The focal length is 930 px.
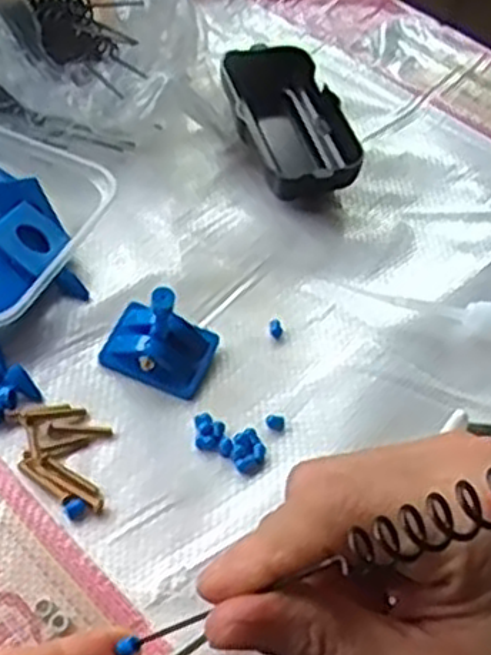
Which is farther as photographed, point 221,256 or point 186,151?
point 186,151

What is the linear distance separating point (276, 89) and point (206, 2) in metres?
0.110

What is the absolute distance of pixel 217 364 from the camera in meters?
0.404

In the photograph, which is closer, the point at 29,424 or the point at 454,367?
the point at 29,424

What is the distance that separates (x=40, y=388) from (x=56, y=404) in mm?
13

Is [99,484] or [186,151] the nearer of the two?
[99,484]

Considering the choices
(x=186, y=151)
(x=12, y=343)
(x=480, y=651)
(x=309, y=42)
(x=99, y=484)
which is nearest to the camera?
(x=480, y=651)

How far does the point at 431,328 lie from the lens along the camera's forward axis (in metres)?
0.418

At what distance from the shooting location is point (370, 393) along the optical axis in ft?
1.308

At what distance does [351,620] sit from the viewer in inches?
9.63

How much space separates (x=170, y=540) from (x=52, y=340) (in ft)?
0.355

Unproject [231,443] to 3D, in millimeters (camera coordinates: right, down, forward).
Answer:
(-6, 46, 372)

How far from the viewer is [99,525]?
0.346 metres

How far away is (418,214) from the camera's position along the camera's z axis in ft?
1.566

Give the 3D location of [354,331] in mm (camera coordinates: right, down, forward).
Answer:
(49, 2, 419)

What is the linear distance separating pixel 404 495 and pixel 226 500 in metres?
0.139

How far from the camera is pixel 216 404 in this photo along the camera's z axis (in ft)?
1.281

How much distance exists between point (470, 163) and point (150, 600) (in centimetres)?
30.4

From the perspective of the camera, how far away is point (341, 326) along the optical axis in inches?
16.60

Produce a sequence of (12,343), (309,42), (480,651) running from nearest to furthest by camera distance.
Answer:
(480,651) < (12,343) < (309,42)

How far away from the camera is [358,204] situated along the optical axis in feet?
1.582

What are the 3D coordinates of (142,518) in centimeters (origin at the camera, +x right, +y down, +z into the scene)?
(-3.9, 7.2, 35.1)

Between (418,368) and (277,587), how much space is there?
7.38 inches
